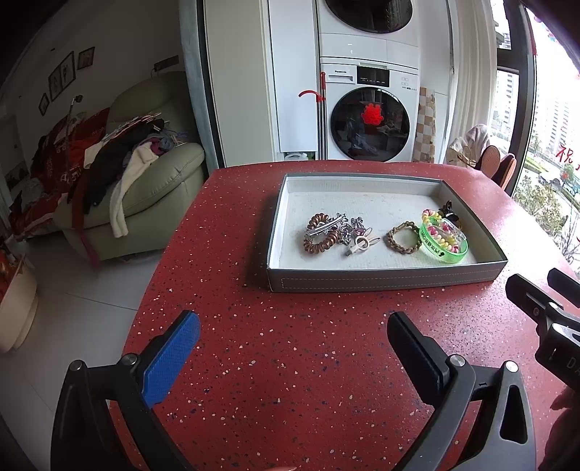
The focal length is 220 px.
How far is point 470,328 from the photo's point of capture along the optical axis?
164 millimetres

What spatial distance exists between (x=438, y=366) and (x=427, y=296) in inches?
6.58

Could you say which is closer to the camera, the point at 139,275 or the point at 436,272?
the point at 436,272

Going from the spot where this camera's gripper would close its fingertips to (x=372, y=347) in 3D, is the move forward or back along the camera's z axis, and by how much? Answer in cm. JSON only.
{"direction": "forward", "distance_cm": 4.1}

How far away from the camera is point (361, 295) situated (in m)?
0.21

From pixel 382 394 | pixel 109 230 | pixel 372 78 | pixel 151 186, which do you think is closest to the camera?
pixel 382 394

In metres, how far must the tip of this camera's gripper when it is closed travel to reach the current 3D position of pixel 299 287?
0.08

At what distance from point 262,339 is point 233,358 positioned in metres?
0.03

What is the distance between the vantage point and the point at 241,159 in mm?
1043

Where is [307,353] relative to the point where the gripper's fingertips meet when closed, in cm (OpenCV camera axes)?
(1.3, 5.4, 4.3)

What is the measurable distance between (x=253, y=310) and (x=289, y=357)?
0.06 meters

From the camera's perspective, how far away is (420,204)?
32.6cm

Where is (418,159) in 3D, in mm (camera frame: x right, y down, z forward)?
(856, -602, 1260)

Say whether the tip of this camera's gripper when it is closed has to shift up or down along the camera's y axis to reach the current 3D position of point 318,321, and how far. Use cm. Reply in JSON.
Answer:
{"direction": "down", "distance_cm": 3.2}

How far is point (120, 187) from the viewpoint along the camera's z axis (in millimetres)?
715

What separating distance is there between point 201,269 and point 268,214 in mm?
130

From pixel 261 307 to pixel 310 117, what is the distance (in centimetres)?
125.5

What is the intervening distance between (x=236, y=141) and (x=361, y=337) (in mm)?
1047

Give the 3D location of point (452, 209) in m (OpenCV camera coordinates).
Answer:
(0.270, -0.065, 0.303)

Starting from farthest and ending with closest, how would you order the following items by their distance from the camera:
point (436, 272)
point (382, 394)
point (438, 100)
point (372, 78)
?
1. point (438, 100)
2. point (372, 78)
3. point (436, 272)
4. point (382, 394)

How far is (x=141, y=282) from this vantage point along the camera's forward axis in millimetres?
949

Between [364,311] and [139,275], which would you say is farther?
[139,275]

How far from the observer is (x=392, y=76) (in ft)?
2.91

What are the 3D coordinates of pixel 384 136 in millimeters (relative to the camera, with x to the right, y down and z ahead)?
(557, -672, 1146)

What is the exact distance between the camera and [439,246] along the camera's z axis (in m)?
0.22

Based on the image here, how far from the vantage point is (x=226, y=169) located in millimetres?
489

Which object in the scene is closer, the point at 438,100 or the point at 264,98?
the point at 264,98
